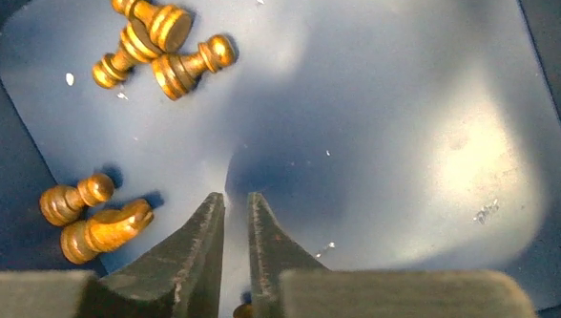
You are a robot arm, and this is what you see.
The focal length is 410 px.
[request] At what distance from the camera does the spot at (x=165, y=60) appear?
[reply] 0.141 metres, roughly.
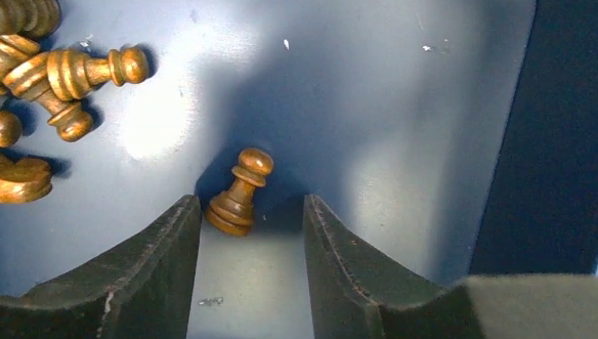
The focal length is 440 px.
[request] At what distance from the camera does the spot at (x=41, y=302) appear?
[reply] 0.061 metres, roughly.
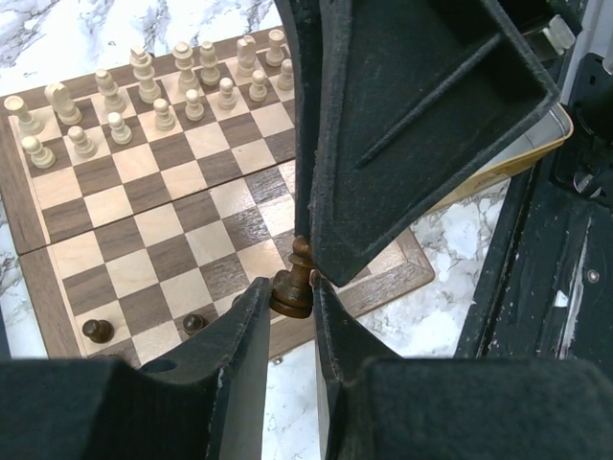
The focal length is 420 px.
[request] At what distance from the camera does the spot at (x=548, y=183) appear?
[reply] 0.424 metres, roughly.
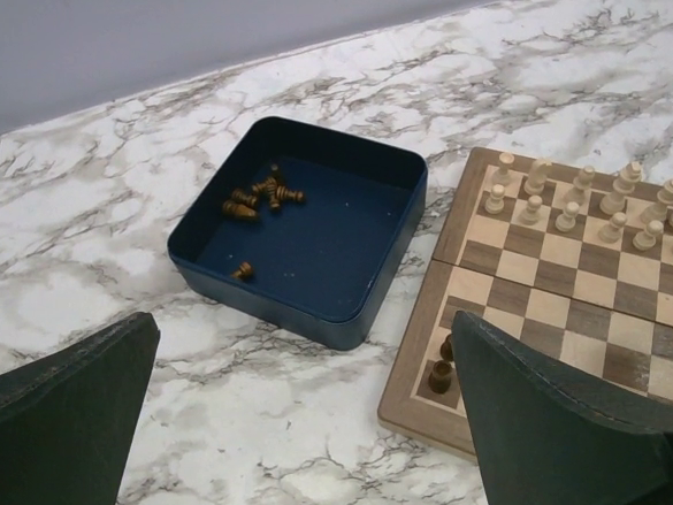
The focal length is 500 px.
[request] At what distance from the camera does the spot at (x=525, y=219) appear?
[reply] 0.447 metres, roughly.
